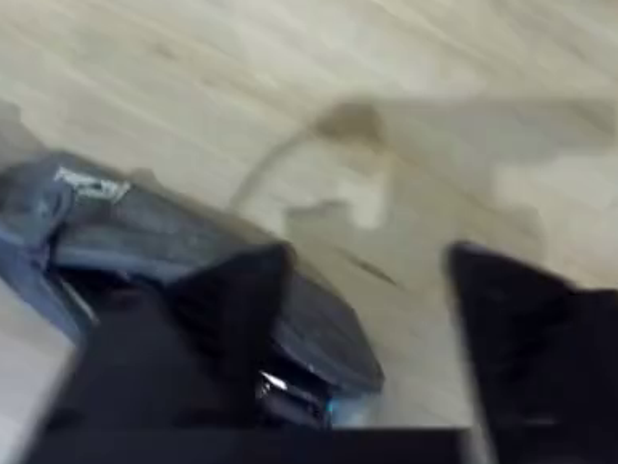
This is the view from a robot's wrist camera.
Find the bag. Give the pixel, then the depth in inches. (150, 249), 11.2 in
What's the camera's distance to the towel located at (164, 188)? I'd need a view that shows the towel, and this one doesn't.
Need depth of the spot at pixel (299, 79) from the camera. about 13.3 in
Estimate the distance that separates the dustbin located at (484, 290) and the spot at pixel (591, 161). The camera can't see the dustbin from here.
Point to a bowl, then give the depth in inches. This image doesn't seem to have a bowl in it.
